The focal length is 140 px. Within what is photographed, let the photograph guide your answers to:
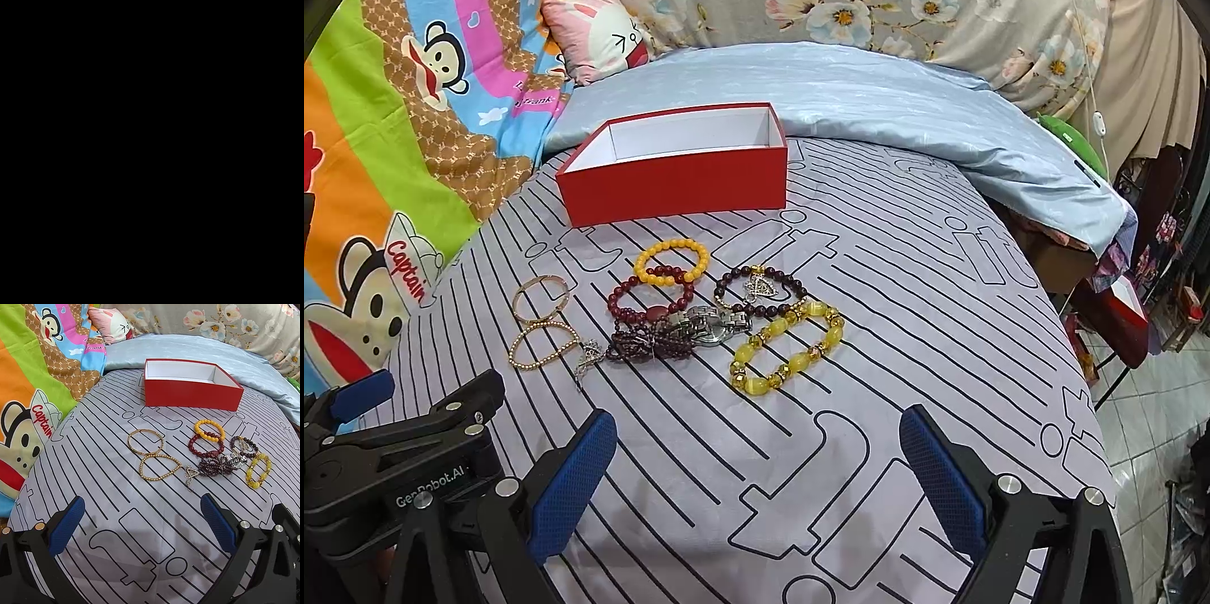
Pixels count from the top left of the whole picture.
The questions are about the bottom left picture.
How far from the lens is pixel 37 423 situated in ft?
0.72

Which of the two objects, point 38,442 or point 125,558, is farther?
point 38,442

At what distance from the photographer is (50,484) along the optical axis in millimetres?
186

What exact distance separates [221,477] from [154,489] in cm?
10.5

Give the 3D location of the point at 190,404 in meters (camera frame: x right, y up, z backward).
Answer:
(0.091, 0.107, -0.292)

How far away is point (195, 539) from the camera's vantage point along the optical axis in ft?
0.47

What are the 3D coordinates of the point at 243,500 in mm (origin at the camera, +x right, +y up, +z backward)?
(141, -69, -171)

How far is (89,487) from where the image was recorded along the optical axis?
0.19 m

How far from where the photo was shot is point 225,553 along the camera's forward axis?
0.415ft

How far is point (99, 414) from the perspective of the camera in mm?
285

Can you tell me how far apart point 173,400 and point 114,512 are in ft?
0.79

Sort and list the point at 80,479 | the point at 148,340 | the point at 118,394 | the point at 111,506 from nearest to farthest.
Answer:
the point at 111,506, the point at 80,479, the point at 118,394, the point at 148,340

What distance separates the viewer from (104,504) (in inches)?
6.85

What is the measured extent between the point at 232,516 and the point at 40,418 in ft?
1.11

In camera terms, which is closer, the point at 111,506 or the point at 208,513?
the point at 208,513

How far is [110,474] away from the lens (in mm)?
202

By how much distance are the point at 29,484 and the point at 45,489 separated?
4.3cm
